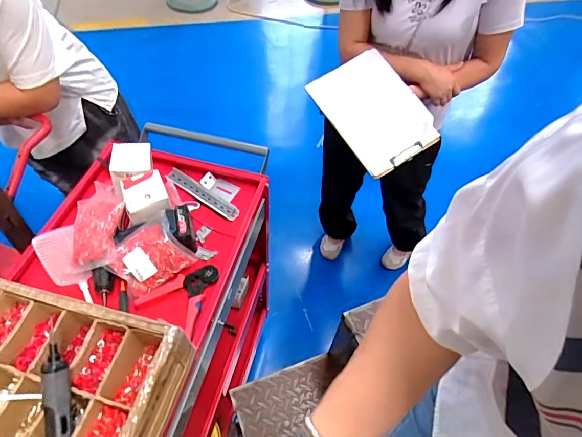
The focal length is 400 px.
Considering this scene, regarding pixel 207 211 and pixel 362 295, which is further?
pixel 362 295

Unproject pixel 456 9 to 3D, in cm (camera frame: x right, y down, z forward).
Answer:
(40.6, -51.2, 98.1)

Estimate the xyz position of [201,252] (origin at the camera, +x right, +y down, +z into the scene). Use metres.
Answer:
(-0.193, 0.074, 0.866)

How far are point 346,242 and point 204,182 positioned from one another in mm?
1013

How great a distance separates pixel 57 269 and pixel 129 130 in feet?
1.98

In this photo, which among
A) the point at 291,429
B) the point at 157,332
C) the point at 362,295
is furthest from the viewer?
the point at 362,295

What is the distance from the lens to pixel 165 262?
2.658ft

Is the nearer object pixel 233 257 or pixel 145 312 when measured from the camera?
pixel 145 312

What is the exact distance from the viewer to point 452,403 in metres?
0.45

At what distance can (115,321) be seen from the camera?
0.63m

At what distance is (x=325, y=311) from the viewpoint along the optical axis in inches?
67.99

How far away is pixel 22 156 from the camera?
0.93 meters

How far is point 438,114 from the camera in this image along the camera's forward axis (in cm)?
113.4

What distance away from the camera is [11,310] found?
67.7 centimetres

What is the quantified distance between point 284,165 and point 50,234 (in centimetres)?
140.0

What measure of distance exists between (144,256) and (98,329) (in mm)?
191

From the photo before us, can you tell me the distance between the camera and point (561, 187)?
0.17m

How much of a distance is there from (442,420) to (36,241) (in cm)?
80.2

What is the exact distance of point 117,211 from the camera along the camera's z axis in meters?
0.81

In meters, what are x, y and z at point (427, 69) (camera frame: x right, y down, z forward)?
(0.364, -0.398, 1.067)

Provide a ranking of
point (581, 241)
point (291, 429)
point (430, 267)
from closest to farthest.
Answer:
point (581, 241) → point (430, 267) → point (291, 429)

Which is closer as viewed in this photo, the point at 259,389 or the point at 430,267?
the point at 430,267

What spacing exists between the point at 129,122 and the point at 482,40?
1.06 m
